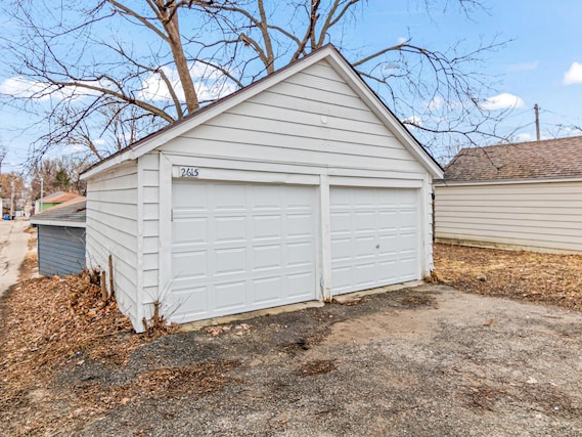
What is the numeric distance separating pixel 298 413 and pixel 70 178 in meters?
62.8

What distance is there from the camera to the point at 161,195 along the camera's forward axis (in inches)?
191

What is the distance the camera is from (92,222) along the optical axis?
8697 mm

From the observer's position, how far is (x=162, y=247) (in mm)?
4853

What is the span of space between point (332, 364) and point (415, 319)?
6.96 ft

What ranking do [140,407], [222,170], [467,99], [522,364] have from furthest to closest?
[467,99] → [222,170] → [522,364] → [140,407]

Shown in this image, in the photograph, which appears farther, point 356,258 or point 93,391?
point 356,258

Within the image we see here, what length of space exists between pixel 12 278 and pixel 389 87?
15.2 meters

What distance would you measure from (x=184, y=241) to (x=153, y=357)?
5.34 feet

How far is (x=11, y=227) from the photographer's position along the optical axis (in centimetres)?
3583

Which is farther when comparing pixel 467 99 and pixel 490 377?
pixel 467 99

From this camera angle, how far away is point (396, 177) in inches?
291

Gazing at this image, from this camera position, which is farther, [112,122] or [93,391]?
[112,122]

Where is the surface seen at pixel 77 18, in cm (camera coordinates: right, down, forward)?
(-573, -535, 959)

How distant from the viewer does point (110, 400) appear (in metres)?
3.28

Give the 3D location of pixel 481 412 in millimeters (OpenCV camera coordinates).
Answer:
(1578, 1611, 2912)

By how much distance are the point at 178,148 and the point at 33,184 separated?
73.6 metres

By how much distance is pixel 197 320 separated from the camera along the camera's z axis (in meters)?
5.22

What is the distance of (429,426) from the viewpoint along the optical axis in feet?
8.98

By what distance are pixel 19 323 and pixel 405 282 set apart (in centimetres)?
753

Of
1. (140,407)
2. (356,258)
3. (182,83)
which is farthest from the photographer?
(182,83)

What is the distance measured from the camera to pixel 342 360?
4.01 m

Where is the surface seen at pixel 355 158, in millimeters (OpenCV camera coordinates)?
(1237, -1156, 6766)
